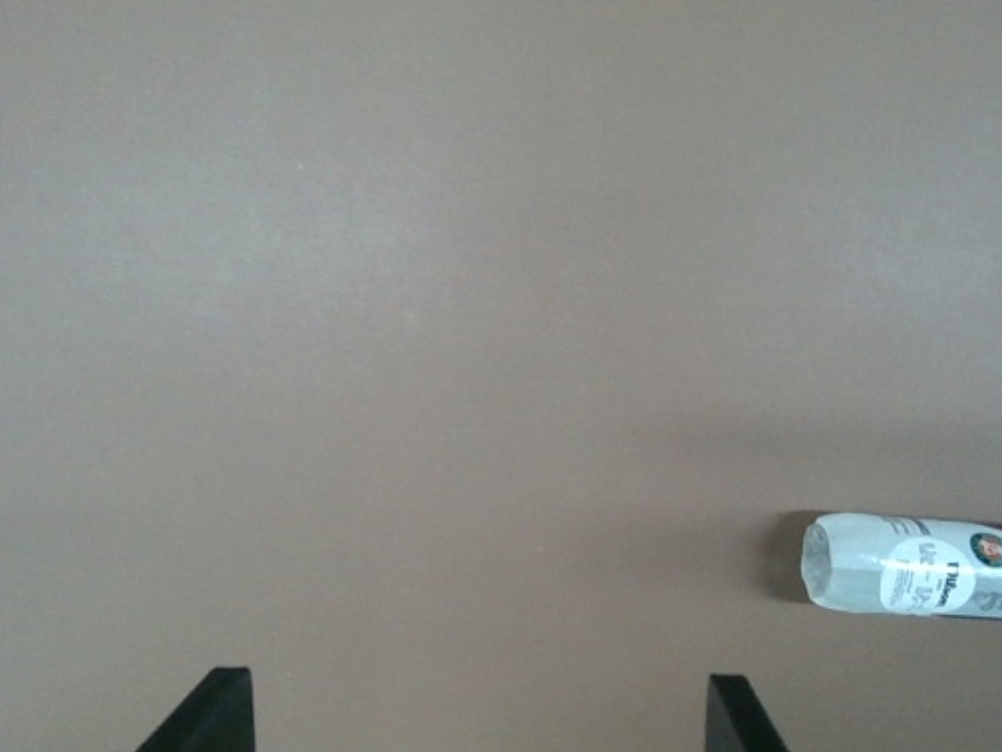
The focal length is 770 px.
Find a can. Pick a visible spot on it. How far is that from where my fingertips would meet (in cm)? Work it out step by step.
Where the fingertips would meet: at (480, 717), depth ≈ 16.4 cm
Can: at (865, 562), depth ≈ 55.4 cm
Forward = object depth - fingertip depth = 55.4 - 16.4 = 39.0 cm
Right of the fingertips ≈ 25.4 cm
Down from the fingertips ≈ 3.6 cm
Total distance = √(forward² + right² + down²) = √(39.0² + 25.4² + 3.6²) = 46.7 cm
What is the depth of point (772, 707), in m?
0.645
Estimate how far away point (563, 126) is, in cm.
57.9
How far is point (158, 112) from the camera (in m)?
0.575
